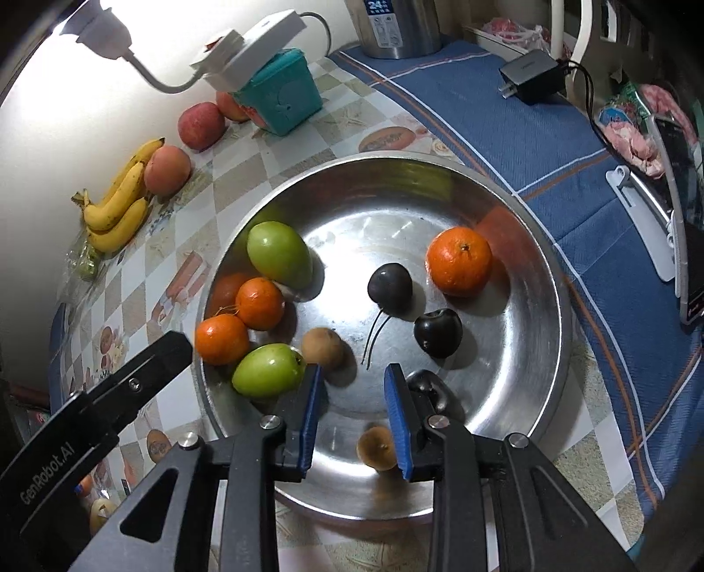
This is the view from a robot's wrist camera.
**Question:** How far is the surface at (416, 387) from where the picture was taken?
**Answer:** 0.129 m

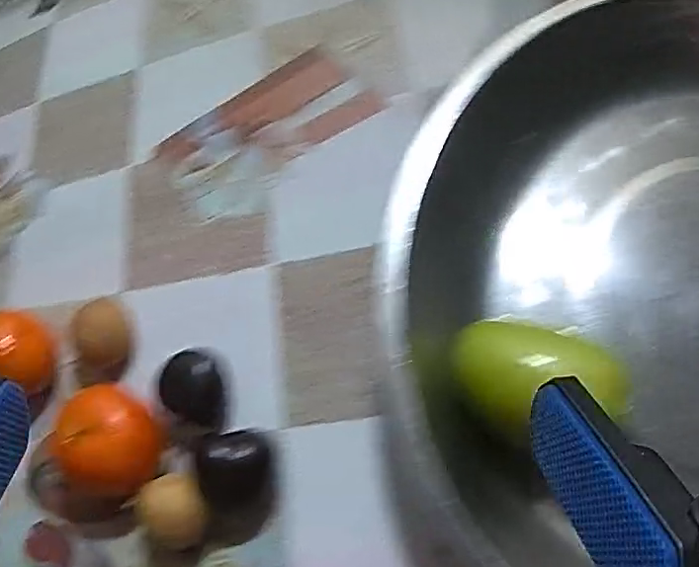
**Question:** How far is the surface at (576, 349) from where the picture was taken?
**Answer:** 0.159 m

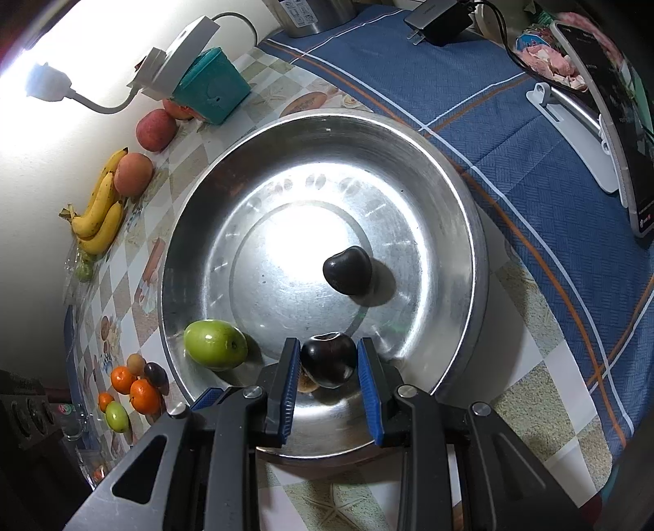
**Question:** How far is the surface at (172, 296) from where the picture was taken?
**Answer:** 0.185 m

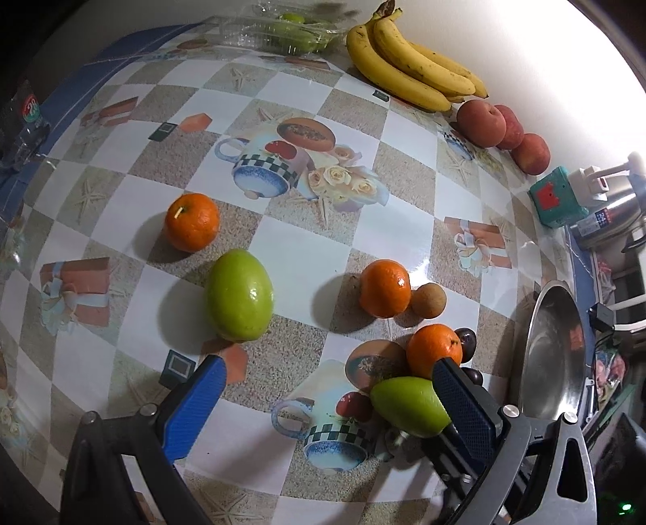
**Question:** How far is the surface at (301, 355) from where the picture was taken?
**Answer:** 0.151 m

